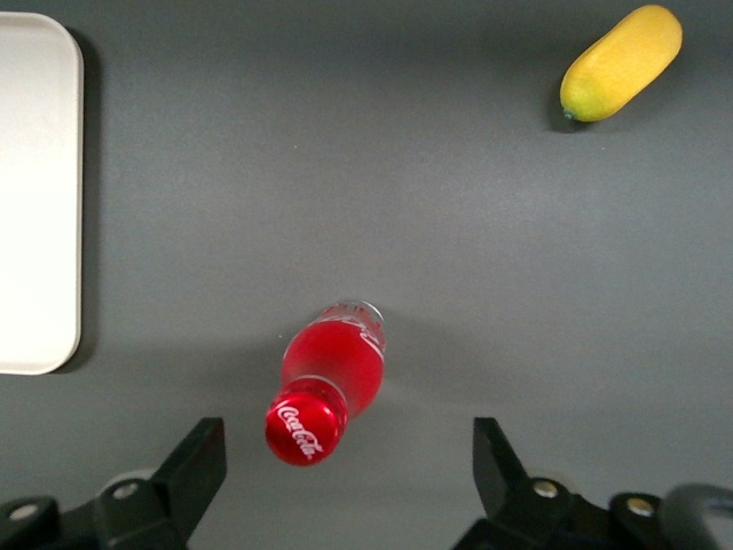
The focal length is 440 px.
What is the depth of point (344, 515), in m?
0.344
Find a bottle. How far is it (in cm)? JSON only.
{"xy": [335, 358], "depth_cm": 18.8}
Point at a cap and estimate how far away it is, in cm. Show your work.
Position in the image: (306, 418)
Edges: (285, 461), (325, 380)
Size in pixels = √((325 − 285)² + (461 − 380)²) = 90 px
True size ≈ 2.9 cm
Distance from the camera = focal length × true size ÷ size in pixels = 440 × 2.9 ÷ 90 = 14.2 cm
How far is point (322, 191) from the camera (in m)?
0.333
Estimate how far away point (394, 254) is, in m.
0.334
